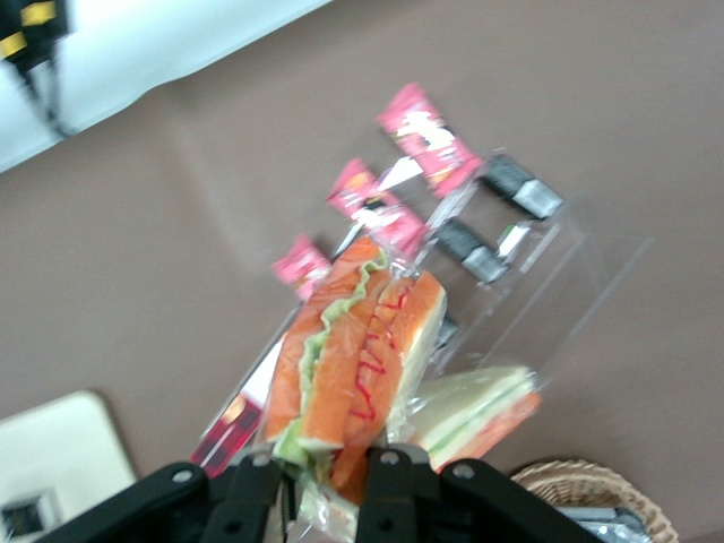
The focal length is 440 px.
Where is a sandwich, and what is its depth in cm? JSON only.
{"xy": [466, 412], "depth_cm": 34.7}
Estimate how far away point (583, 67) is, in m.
0.507
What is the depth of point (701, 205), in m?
0.505
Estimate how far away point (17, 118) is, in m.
0.606
